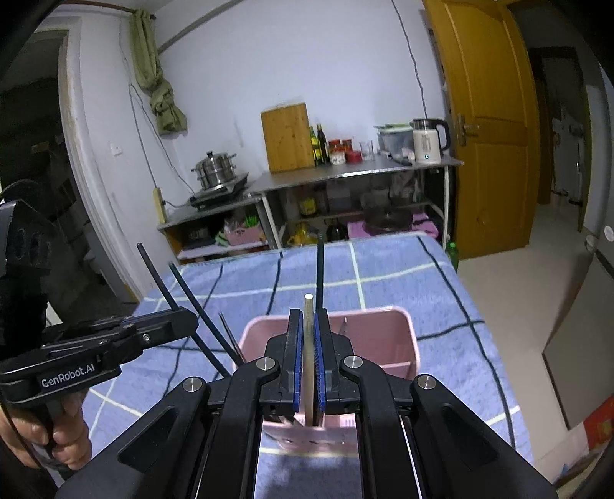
**How do the surface at x=248, y=209 and the surface at x=282, y=289 compare, which is closer to the camera?
[A] the surface at x=248, y=209
[B] the surface at x=282, y=289**
[B] the surface at x=282, y=289

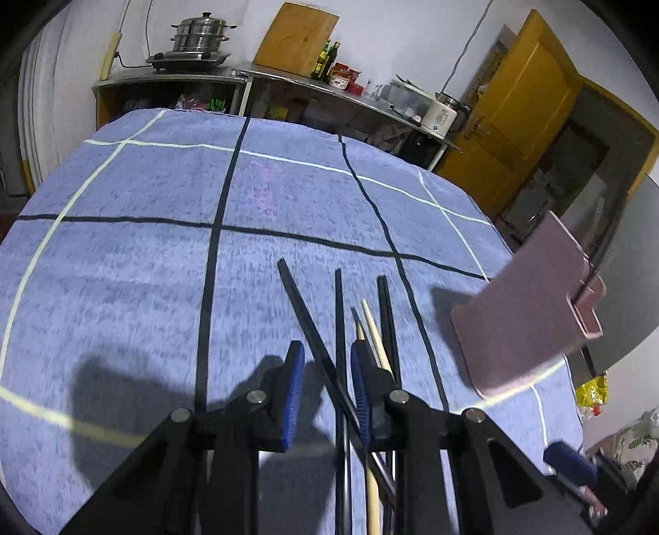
**How do the surface at x=324, y=464 and the surface at x=404, y=454 compare, which is closer to the camera?
[A] the surface at x=324, y=464
[B] the surface at x=404, y=454**
[B] the surface at x=404, y=454

